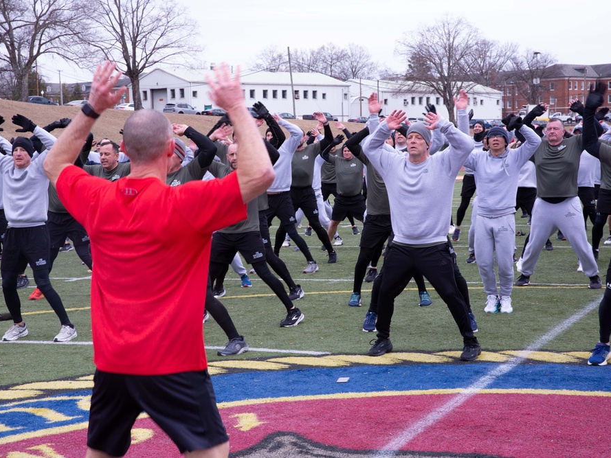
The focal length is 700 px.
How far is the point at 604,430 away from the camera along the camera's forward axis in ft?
15.9

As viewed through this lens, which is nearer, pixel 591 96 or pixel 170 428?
pixel 170 428

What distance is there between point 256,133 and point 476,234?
6473 millimetres

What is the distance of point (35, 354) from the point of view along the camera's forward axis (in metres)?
7.49

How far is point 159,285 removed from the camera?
2971mm

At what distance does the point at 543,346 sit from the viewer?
718 centimetres

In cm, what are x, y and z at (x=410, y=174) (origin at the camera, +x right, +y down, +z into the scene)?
(100, -52, 668)

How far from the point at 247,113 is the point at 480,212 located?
6552 mm

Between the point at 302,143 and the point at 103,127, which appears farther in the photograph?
the point at 103,127

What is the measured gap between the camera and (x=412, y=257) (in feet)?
21.8

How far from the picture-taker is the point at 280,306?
9.66 meters

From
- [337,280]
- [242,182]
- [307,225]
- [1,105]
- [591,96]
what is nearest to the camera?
[242,182]

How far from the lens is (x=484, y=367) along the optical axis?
651cm

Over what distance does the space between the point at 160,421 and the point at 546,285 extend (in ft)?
28.5

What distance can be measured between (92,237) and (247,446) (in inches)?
87.6

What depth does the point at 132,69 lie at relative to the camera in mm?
63321

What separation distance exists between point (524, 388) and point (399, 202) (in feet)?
6.63

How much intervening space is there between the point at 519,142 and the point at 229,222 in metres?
9.34

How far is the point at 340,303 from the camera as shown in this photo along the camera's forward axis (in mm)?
9635

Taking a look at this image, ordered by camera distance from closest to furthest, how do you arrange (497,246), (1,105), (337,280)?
(497,246)
(337,280)
(1,105)

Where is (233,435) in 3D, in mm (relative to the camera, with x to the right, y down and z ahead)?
(-510, 1461, 4963)

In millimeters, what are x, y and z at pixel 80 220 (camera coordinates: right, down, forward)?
(-1039, -41, 3246)
